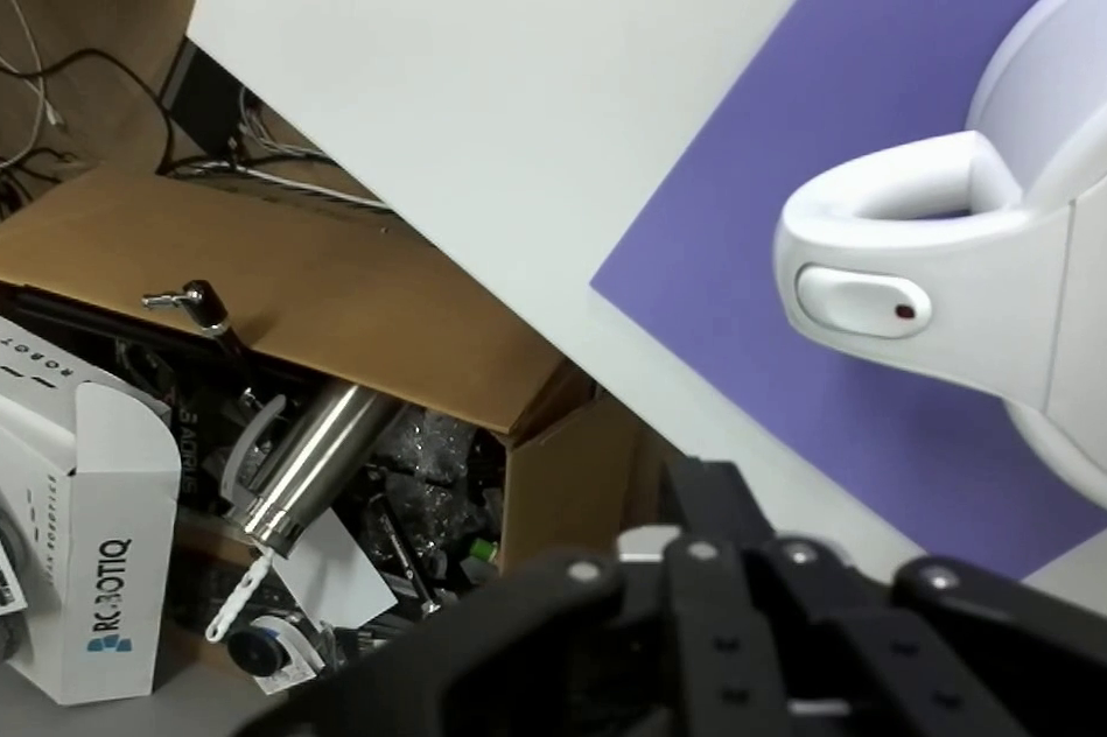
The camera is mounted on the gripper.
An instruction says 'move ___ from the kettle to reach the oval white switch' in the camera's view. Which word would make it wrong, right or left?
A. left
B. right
B
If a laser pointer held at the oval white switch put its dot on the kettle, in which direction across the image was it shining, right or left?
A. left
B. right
B
